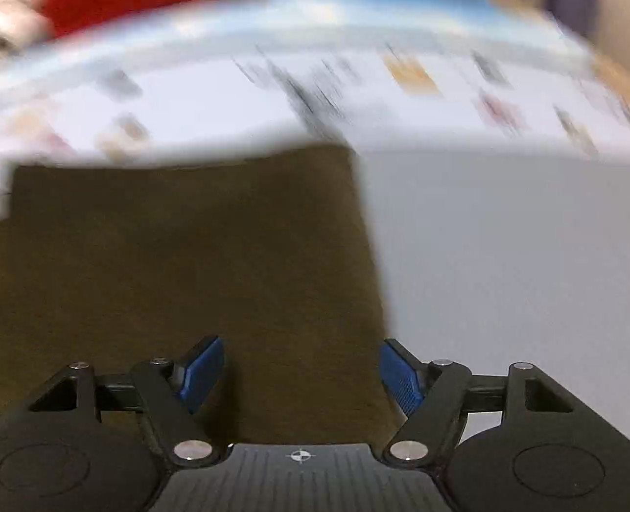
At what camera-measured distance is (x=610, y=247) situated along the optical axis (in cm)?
28.8

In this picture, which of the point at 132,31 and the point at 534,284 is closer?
the point at 534,284

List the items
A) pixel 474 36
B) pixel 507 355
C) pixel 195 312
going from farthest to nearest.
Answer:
pixel 474 36, pixel 507 355, pixel 195 312

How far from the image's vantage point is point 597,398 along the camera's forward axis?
0.201 meters

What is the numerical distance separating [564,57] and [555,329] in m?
0.764

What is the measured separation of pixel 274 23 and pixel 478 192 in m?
0.564

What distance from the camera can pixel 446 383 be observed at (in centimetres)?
8.3

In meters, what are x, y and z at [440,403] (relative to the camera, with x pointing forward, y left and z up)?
(0.073, -0.028, -0.032)

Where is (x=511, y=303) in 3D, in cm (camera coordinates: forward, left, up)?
(25.0, -15.0, -3.6)

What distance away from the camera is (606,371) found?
21.3cm

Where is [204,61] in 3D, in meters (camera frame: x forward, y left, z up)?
(0.524, 0.179, 0.320)

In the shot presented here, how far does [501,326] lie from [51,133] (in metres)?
0.599

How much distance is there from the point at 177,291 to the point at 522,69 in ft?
2.314

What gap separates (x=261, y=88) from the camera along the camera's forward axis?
1.484 ft

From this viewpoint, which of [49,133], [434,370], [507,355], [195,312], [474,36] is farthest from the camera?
[474,36]

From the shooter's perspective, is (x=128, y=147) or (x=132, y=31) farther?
(x=132, y=31)

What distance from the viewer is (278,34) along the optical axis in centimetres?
58.9

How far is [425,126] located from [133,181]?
0.317 metres

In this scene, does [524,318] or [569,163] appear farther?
[569,163]

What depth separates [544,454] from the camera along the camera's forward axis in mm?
50

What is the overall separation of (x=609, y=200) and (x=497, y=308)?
0.842 feet

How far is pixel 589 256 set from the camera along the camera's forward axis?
0.279 meters

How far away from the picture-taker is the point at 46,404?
2.56 inches
